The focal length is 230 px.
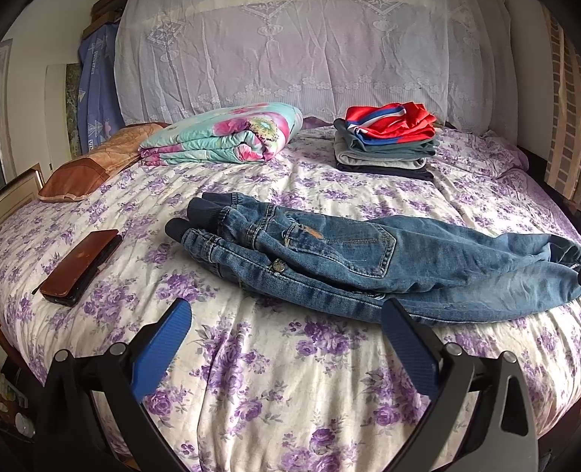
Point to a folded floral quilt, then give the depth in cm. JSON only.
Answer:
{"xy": [227, 134], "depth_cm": 53.1}

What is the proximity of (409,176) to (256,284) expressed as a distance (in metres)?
0.509

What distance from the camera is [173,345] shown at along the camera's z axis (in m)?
0.086

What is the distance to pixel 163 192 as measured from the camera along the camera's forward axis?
16.26 inches

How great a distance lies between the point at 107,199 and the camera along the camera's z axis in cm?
38.7

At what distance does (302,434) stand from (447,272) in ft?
0.660

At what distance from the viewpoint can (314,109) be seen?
829 millimetres

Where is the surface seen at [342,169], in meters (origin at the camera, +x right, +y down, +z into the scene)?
(0.128, -0.162, 0.544)

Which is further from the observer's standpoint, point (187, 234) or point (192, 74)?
point (192, 74)

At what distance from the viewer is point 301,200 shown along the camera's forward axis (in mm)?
393

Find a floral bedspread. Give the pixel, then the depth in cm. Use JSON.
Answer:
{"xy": [272, 385], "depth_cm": 14.8}

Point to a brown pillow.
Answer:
[87, 168]

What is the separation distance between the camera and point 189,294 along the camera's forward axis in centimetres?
20.1

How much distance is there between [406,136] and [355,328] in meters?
0.480

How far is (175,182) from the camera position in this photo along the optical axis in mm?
443

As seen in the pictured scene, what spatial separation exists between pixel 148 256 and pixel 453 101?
105.5cm

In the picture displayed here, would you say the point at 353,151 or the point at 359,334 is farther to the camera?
the point at 353,151

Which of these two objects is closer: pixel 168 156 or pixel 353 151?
pixel 353 151

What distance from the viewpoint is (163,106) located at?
82.7cm

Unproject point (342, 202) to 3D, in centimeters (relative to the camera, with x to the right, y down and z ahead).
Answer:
(9.0, -5.9, 39.4)
